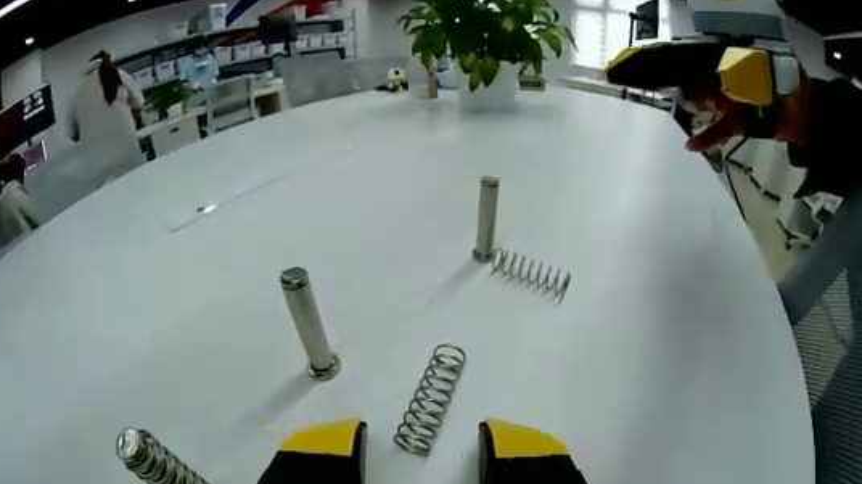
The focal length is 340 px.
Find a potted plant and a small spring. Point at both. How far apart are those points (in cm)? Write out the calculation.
Potted plant: pixel (496, 34), depth: about 58.6 cm
Small spring: pixel (518, 267), depth: about 22.6 cm
Gap in the image plane: about 49.5 cm
Depth gap = 58.6 - 22.6 = 36.0 cm
Straight-line distance = sqrt(gap in the image plane^2 + depth gap^2) = sqrt(49.5^2 + 36.0^2) = 61.2 cm
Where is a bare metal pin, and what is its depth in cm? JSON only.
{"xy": [325, 365], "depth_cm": 15.3}
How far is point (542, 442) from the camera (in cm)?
8.9
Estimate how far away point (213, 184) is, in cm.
40.8
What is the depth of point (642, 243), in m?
0.251
